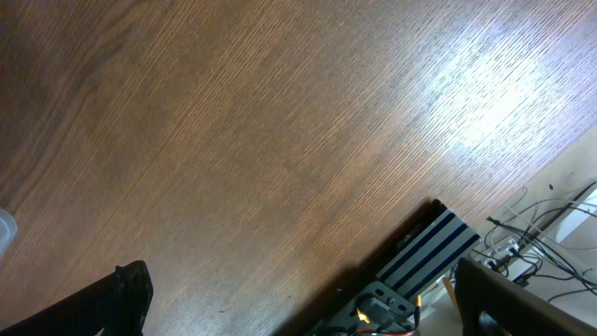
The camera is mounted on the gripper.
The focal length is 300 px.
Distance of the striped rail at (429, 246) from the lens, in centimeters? 30.1 centimeters
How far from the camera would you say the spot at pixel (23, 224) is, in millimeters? 309 millimeters
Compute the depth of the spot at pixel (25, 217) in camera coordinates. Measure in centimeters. 30.6 centimeters
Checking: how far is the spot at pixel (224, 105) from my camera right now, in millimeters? 271 millimeters
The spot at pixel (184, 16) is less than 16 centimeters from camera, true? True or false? false
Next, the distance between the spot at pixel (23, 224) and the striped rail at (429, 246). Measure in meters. 0.415 meters
